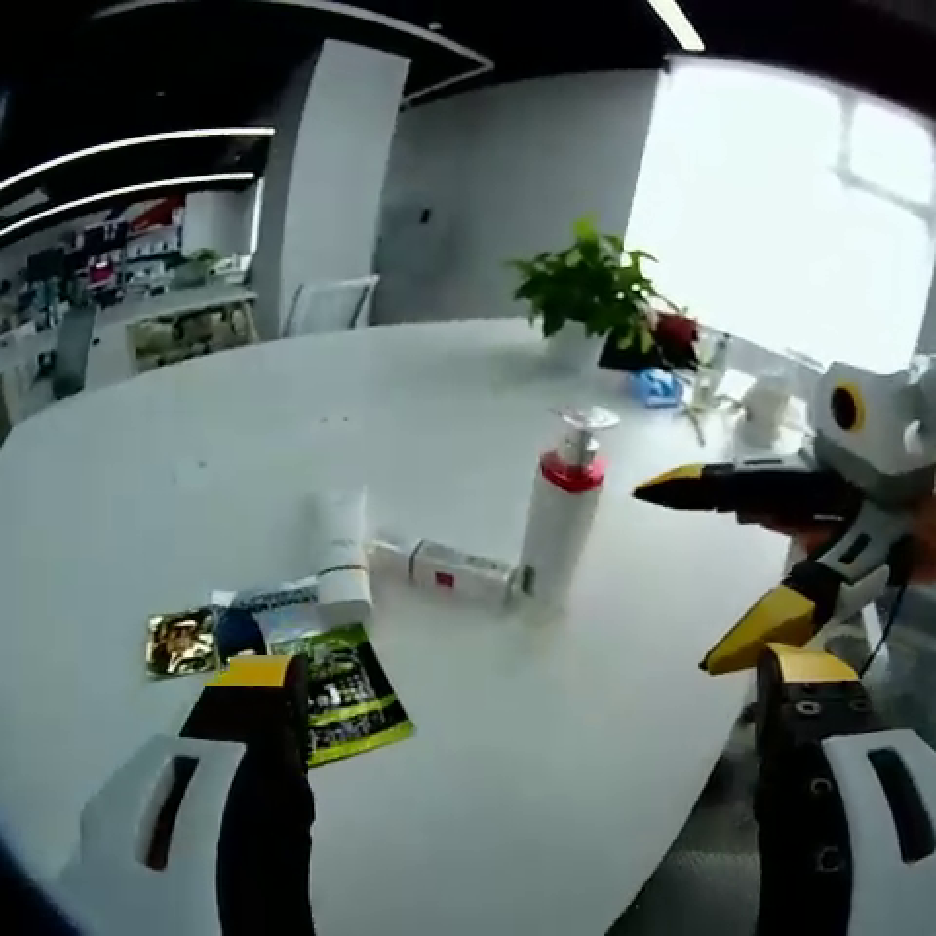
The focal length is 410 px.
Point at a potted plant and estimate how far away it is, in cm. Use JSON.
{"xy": [589, 293], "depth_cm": 85.2}
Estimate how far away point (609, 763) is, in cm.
21.4
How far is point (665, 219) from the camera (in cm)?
184.8
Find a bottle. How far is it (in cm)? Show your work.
Location: (568, 482)
Edge pixels: (534, 497), (594, 512)
Apparent size = √((594 − 534)² + (512 − 497)²) = 62 px
Physical size ≈ 4.3 cm
Depth = focal length × physical size / apparent size = 410 × 4.3 / 62 = 28.4 cm
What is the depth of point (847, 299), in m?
1.445
